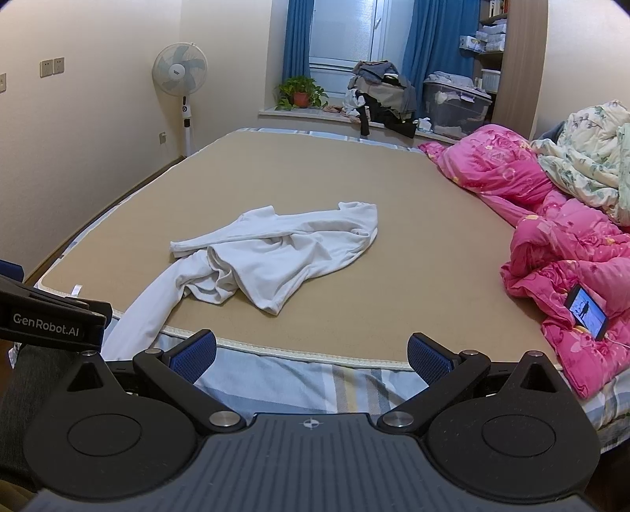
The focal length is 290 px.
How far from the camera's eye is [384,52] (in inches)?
90.88

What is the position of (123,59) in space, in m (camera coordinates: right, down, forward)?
(-1.282, -1.400, 1.307)

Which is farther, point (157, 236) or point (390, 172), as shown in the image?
point (390, 172)

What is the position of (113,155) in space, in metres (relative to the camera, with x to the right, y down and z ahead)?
(-1.372, -0.766, 1.593)

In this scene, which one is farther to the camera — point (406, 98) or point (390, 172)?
point (406, 98)

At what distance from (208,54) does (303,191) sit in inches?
75.33

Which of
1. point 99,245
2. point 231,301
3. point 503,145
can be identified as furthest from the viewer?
point 503,145

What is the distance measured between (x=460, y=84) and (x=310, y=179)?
1912mm

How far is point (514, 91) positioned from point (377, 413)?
2.57 meters

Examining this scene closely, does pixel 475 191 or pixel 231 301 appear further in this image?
pixel 475 191

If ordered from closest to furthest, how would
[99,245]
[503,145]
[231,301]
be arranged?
[231,301] → [99,245] → [503,145]

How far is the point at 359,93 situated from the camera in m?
2.12

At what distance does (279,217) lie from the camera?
0.75 m

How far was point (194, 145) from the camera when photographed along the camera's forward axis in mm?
2281

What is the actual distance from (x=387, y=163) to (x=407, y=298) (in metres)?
0.99

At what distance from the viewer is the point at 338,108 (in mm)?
2354

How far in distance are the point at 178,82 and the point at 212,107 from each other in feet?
1.37

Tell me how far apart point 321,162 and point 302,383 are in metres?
1.04

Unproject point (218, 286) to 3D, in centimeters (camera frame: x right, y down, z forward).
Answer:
(-17.4, 3.6, 52.3)

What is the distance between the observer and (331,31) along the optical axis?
225.4cm

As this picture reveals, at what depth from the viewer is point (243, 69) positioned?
196.1 centimetres

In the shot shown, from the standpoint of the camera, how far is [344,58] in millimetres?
2418

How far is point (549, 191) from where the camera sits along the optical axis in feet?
3.04
